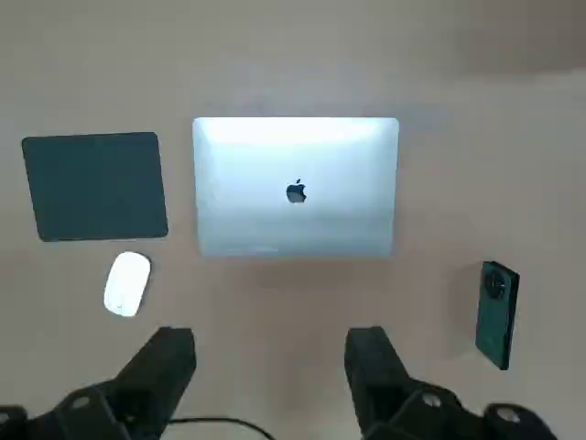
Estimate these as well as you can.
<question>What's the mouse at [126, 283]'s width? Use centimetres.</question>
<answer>approximately 6.3 centimetres</answer>
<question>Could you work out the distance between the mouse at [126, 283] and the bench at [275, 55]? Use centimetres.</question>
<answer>approximately 42.2 centimetres</answer>
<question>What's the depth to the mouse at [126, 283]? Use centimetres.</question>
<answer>approximately 56.8 centimetres</answer>
